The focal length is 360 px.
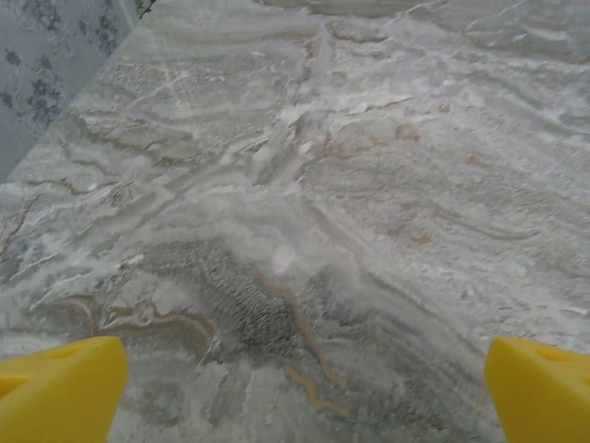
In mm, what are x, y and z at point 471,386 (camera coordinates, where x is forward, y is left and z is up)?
(134, -64, -61)

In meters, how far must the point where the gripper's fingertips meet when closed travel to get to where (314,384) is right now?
0.05

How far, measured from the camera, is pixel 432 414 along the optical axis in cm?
13.0

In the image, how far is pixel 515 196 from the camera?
0.602 feet

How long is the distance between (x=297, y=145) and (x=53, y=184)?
0.485 ft

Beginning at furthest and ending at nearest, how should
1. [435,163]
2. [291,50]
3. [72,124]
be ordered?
[291,50] → [72,124] → [435,163]

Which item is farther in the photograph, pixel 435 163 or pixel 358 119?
pixel 358 119

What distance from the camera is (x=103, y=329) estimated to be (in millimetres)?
158

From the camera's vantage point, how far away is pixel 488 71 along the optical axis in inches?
9.66

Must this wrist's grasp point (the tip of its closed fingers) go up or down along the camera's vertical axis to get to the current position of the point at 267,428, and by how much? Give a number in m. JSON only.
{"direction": "down", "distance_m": 0.040}

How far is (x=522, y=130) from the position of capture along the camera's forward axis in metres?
0.21

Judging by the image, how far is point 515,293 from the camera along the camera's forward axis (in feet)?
0.50

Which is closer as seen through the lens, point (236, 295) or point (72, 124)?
point (236, 295)

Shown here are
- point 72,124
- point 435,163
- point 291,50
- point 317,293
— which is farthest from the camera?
point 291,50

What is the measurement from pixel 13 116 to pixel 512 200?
361 mm

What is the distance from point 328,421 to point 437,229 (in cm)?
10.0

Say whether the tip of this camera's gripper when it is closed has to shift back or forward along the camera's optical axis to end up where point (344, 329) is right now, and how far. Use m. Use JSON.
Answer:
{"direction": "forward", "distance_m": 0.058}

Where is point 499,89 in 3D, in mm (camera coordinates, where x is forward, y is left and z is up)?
(234, -130, 87)

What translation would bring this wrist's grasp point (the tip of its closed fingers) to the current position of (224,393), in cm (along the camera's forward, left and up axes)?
(4.6, 3.0, -3.1)

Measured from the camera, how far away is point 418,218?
0.18 meters

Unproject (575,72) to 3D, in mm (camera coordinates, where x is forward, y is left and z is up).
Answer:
(237, -183, 99)

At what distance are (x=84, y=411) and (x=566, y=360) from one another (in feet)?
0.34

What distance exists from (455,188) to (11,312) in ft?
0.74

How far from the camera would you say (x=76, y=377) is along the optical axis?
0.07m

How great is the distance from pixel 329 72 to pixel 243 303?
179 millimetres

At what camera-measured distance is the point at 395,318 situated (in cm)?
15.1

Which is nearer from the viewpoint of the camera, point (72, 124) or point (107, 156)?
point (107, 156)
